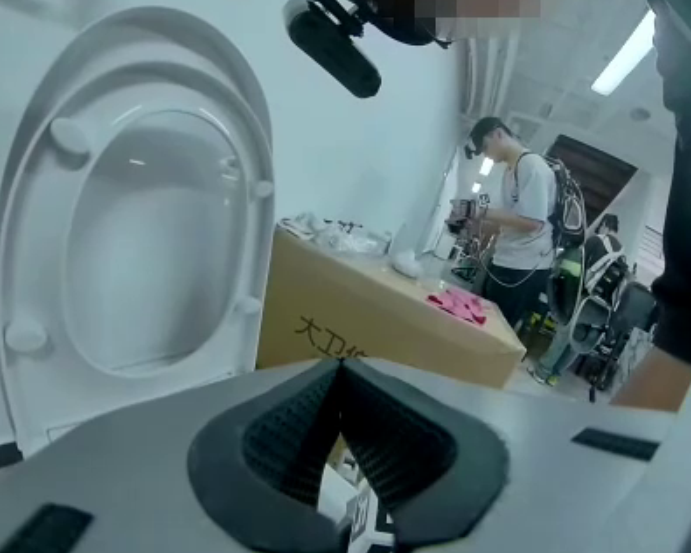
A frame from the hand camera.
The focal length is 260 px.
Relative to the camera, the raised toilet seat at x=135, y=219 sits at a depth of 28.3 centimeters.
Relative to the camera, the point at x=396, y=289 sits at a depth of 77.1 centimeters.
Relative to the camera, the point at x=233, y=331 sits at a depth of 43.3 centimeters.
